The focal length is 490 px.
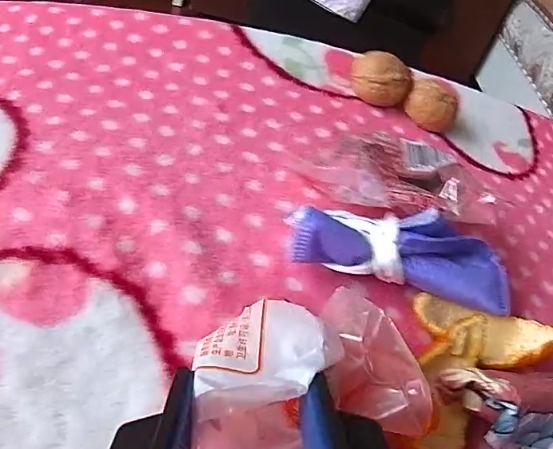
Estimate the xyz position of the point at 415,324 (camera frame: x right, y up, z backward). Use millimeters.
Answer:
(59, -42, -201)

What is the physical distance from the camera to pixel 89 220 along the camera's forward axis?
188 millimetres

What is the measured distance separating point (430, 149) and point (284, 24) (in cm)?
132.4

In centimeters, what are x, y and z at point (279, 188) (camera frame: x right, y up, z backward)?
(0.1, 1.7, -23.5)

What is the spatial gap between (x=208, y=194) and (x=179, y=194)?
13mm

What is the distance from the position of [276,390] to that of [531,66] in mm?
1322

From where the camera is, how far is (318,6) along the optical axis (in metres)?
1.367

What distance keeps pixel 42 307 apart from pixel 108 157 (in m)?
0.083

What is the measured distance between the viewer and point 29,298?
15.8 centimetres

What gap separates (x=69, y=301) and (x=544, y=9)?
1381 millimetres

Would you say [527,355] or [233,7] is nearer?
[527,355]

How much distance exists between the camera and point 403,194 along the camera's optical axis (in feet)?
0.657

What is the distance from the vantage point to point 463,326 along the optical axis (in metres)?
0.187

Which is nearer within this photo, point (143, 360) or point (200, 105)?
point (143, 360)

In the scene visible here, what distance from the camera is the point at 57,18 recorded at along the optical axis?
0.275 meters

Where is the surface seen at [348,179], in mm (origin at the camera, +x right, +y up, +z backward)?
(30, 19, -200)

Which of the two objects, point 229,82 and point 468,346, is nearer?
point 468,346

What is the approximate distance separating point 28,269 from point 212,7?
145.2 centimetres

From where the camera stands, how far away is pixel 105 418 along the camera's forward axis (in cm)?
13.9

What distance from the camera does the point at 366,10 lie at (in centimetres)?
135.2

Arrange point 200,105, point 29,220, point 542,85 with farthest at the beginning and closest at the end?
point 542,85
point 200,105
point 29,220

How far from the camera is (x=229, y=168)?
23.5cm

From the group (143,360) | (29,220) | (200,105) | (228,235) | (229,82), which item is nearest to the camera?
(143,360)
